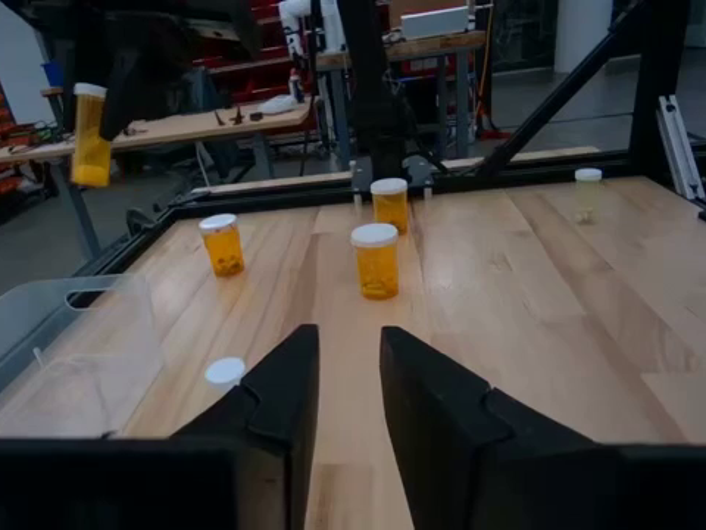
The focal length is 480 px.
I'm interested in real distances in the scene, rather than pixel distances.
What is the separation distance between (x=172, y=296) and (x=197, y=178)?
3.296 metres

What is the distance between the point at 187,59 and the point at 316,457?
27.6cm

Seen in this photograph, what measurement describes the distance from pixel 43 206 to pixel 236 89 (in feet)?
7.273

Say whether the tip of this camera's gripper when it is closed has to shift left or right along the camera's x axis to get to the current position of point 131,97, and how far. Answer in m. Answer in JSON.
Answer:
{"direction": "left", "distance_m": 0.140}

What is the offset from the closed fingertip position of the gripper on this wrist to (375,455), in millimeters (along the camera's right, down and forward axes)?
(13, 102, 197)

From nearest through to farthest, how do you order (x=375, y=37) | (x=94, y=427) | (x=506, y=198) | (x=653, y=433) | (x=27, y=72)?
(x=653, y=433) < (x=94, y=427) < (x=375, y=37) < (x=506, y=198) < (x=27, y=72)

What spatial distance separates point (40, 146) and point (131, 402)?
99.09 inches

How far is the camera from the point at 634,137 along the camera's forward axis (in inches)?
27.97

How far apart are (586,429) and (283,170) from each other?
285.1 cm

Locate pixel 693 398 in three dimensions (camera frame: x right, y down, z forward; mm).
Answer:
(224, 88, 330)

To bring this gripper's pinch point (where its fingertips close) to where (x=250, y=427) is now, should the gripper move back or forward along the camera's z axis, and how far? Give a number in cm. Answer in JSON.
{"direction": "back", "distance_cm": 4.9}

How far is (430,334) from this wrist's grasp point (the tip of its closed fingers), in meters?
0.321

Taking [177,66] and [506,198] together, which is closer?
[177,66]

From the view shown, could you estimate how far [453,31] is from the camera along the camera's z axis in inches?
82.92

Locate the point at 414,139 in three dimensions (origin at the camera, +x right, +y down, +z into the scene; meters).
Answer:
(0.093, -0.195, 0.752)

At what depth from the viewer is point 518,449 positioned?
58 mm

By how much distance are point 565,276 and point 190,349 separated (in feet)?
1.219

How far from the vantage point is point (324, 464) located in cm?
30.3

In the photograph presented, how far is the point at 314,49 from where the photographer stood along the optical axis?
7.630 feet

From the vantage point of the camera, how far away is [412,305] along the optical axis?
467 millimetres

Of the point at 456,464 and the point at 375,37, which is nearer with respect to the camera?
the point at 456,464

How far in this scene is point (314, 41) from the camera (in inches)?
86.02

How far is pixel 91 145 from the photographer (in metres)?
0.287

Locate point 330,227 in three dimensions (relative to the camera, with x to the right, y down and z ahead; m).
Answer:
(-0.034, -0.053, 0.673)

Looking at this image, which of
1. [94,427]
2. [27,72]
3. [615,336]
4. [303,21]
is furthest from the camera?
[27,72]

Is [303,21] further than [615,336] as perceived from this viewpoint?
Yes

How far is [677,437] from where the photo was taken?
0.990ft
